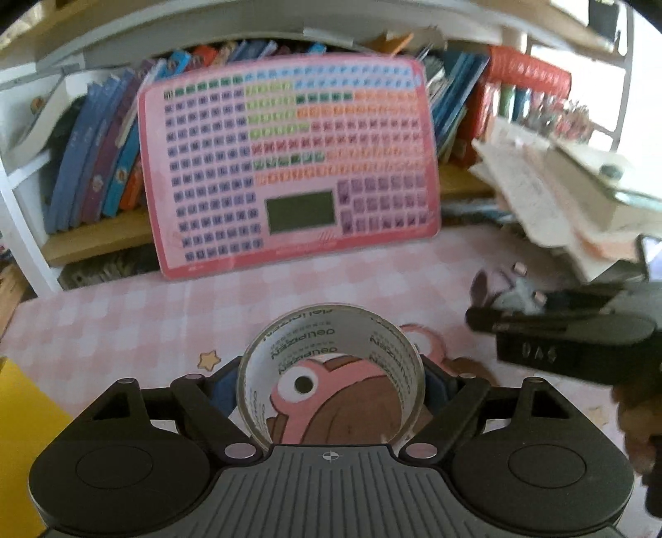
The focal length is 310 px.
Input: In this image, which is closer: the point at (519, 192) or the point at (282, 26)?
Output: Looking at the point at (519, 192) and the point at (282, 26), what sits nearer the lens is the point at (519, 192).
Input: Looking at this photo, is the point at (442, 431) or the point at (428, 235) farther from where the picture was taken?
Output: Of the point at (442, 431) and the point at (428, 235), the more distant from the viewpoint is the point at (428, 235).
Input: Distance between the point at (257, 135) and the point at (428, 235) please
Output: Measured point to point, the point at (257, 135) and the point at (428, 235) are 21.5 centimetres apart.
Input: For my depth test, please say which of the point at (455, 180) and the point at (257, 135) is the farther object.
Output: Between the point at (455, 180) and the point at (257, 135), the one lying at greater depth is the point at (455, 180).
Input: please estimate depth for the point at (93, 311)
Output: The z-distance from the camera to the point at (93, 311) is 26.6 centimetres.
